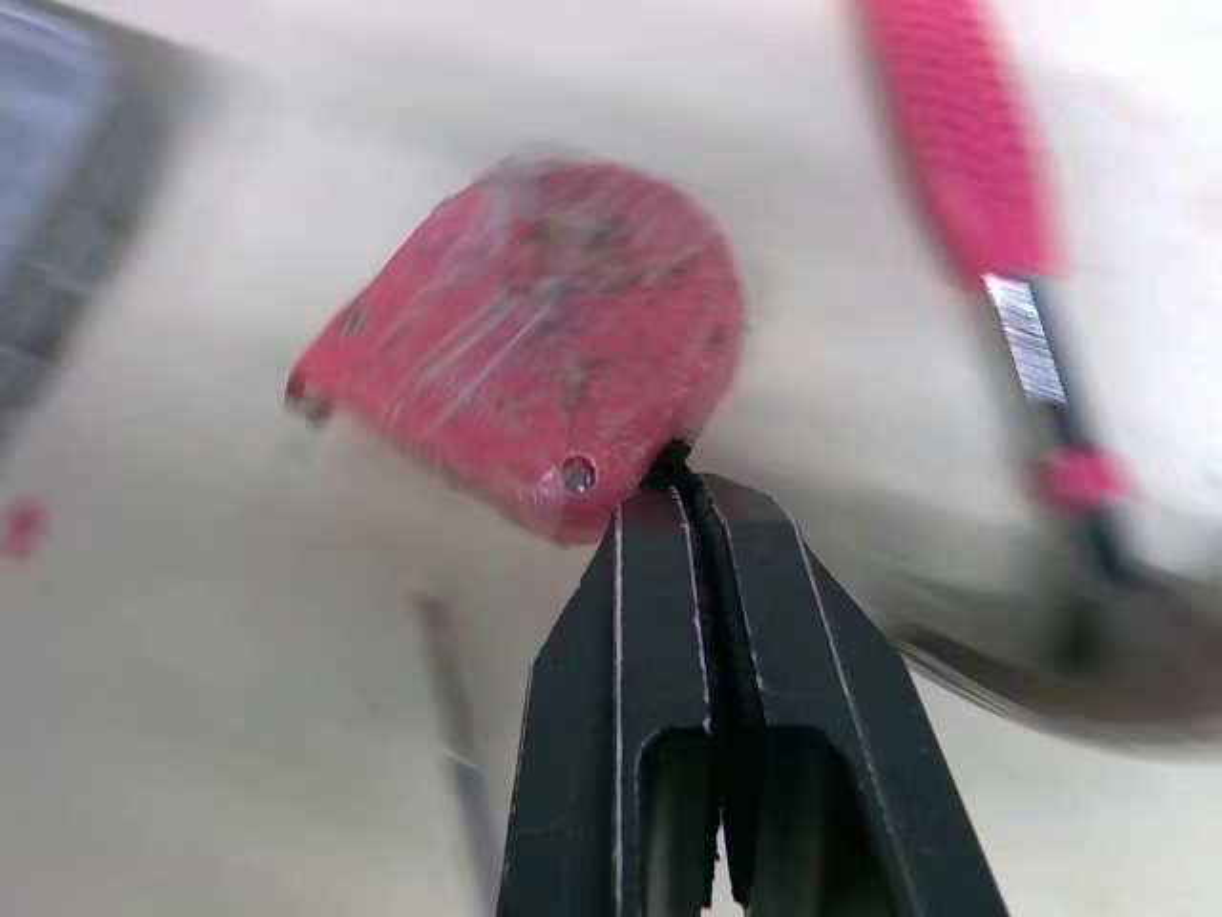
[request] depth from camera for the scuffed red tape measure at [548, 333]
[reply] 10.3 cm
[request] narrower than 3 cm, the scuffed red tape measure at [548, 333]? Return a boolean.
[reply] False
